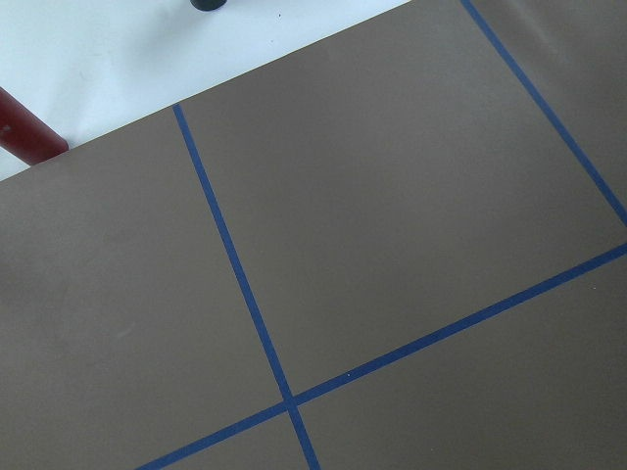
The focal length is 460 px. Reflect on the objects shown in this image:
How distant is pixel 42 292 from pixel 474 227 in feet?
1.65

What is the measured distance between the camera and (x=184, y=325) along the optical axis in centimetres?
50.3

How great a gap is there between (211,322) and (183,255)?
87 mm

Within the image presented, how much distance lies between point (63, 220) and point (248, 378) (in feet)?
1.00

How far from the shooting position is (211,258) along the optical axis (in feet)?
1.72

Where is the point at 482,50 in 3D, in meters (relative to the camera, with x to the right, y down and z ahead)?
(0.210, -0.233, 0.567)

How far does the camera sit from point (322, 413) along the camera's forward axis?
18.08 inches

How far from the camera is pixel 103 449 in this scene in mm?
472

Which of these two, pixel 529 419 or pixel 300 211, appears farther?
pixel 300 211

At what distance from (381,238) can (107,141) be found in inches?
14.74

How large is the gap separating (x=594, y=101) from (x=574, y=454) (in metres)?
0.39

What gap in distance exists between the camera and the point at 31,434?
48.6cm

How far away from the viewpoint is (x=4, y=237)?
56.4cm

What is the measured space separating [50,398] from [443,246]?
1.507 ft

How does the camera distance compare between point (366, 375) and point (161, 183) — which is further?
point (161, 183)

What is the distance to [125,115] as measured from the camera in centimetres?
72.3

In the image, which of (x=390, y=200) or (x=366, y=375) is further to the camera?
(x=390, y=200)

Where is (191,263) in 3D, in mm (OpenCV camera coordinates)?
(-141, 30, 525)

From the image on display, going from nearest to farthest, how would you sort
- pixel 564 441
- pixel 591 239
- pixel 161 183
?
pixel 564 441 < pixel 591 239 < pixel 161 183

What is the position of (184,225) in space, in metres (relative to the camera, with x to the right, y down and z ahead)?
(-0.153, -0.014, 0.540)

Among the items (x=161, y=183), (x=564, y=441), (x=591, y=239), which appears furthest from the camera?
(x=161, y=183)

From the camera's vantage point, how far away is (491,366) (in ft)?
1.49

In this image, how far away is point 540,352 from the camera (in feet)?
1.49
